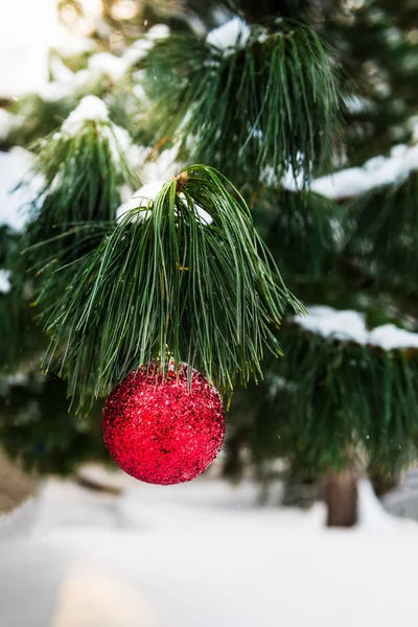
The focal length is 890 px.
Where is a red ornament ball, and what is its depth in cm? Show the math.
Pixel: (164, 425)
Opposite edges: (102, 427), (224, 422)
Size in the image = sqrt((224 - 102)^2 + (427 - 422)^2) = 122 px
True size: about 8.0 cm
Depth = focal length * true size / size in the image = 890 * 8.0 / 122 = 58.4 cm
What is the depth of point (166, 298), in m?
0.559
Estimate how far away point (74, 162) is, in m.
0.816
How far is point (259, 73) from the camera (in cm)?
75.4
